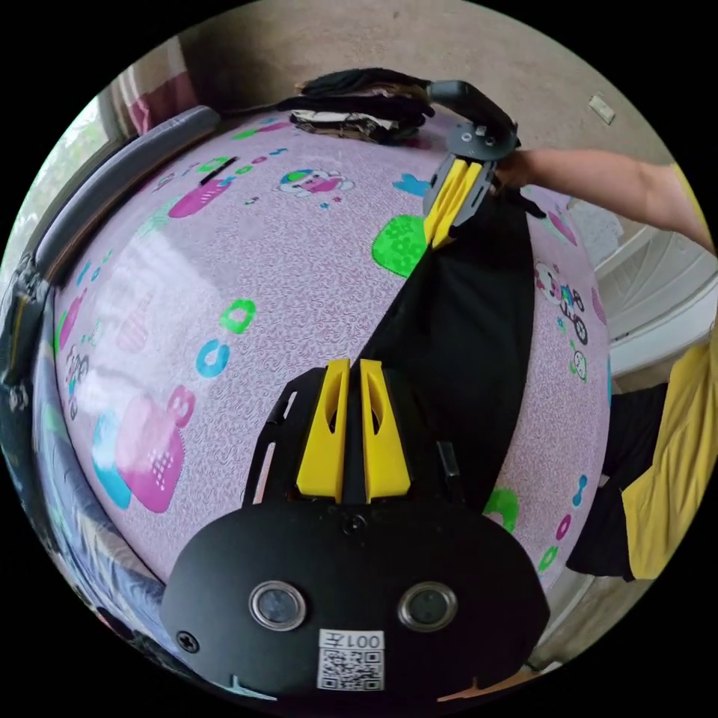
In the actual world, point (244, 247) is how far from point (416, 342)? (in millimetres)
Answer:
~284 mm
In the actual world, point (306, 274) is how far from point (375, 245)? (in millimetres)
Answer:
~107 mm
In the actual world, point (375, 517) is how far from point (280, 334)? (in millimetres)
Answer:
~219 mm
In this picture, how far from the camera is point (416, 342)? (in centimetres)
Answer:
23.7 cm from the camera.
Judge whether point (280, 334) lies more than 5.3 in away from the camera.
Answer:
Yes.
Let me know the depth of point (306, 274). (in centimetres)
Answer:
Roughly 25.3 cm from the viewpoint.
